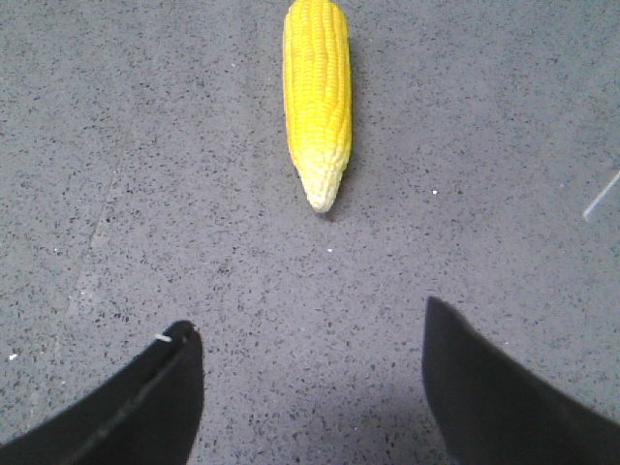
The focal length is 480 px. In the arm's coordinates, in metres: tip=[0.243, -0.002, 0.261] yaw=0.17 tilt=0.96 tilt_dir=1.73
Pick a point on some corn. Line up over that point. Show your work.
Corn: pixel (317, 68)
Spot straight below the gripper: (312, 454)
Error right in the image ≈ 0.005 m
Error up in the image ≈ 0.231 m
Image right, in the arm's axes = (cos(yaw), sin(yaw)) = (cos(0.17), sin(0.17)) = (0.986, 0.169)
Image up, in the arm's axes = (-sin(yaw), cos(yaw)) = (-0.169, 0.986)
Move = error right · image right + error up · image up = 0.005 · (0.986, 0.169) + 0.231 · (-0.169, 0.986) = (-0.034, 0.229) m
Target = tip + move = (0.243, -0.002) + (-0.034, 0.229) = (0.209, 0.227) m
Distance to move = √((-0.034)² + 0.229²) = 0.232 m
Lined up before the move (within 0.02 m)? 0.232 ≥ 0.02, so no
